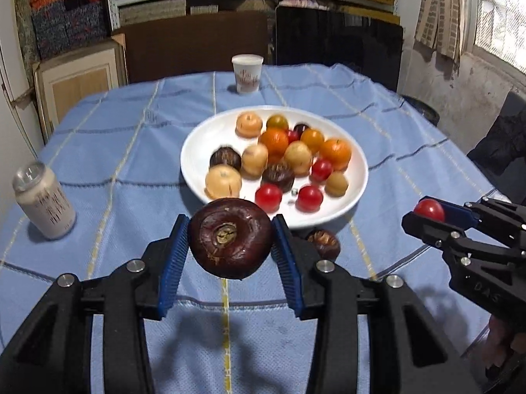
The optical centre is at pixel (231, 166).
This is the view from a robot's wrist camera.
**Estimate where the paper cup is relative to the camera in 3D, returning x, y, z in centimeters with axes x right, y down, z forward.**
3.9, -21.7, 50.0

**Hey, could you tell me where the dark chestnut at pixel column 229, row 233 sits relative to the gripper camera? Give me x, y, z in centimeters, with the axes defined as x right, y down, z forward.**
0.0, 3.2, 10.4

